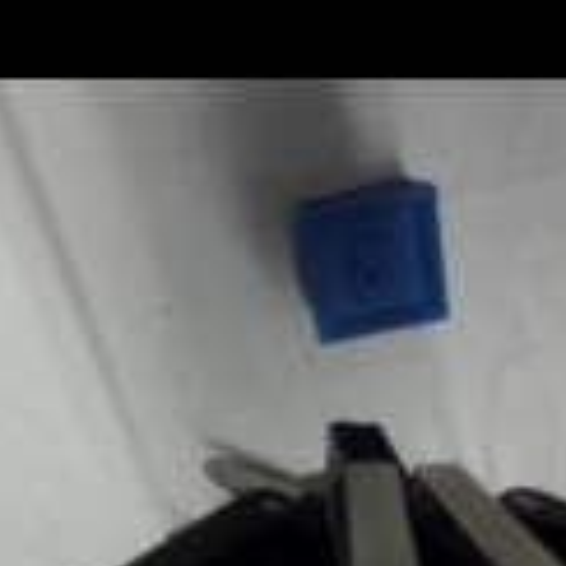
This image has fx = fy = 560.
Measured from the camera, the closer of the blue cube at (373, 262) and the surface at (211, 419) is the blue cube at (373, 262).
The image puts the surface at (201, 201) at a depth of 10.9 inches.
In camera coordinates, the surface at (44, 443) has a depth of 11.8 inches.
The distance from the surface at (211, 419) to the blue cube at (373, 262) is 5.1 inches.
